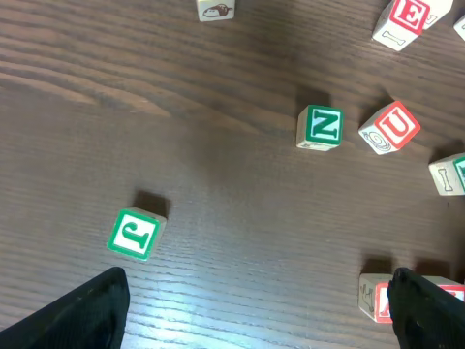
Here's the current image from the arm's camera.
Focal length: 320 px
Does the gripper undershoot the cube @ [322, 119] with its fingertips when it advances 30 cm in its pointing direction? True or false? Answer: false
Horizontally, is the cube @ [322, 119] to the left or right of the gripper in the frame? Answer: right
Would a person carrying the cube @ [322, 119] over to the block @ [140, 224] have to move it toward the right or the left side of the photo? Answer: left
